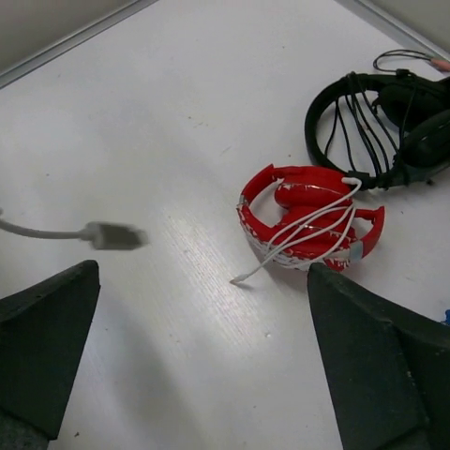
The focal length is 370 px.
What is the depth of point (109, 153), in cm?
54.8
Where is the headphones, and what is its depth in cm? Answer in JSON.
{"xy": [315, 232], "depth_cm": 36.1}
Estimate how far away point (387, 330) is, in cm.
8.1
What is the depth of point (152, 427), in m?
0.383
